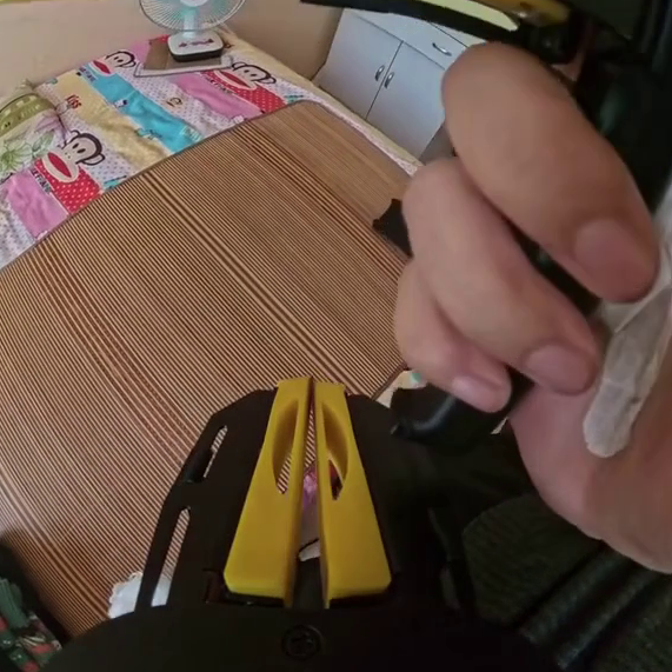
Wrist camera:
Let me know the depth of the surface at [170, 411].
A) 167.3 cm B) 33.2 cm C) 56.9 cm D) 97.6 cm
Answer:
C) 56.9 cm
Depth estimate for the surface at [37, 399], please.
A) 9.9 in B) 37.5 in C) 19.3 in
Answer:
C) 19.3 in
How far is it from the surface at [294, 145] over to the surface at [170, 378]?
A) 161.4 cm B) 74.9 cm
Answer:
B) 74.9 cm
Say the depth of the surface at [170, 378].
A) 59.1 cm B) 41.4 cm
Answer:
A) 59.1 cm
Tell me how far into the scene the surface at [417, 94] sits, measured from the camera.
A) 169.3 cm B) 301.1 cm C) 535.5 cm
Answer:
A) 169.3 cm
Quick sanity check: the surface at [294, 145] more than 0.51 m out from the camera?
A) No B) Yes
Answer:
B) Yes
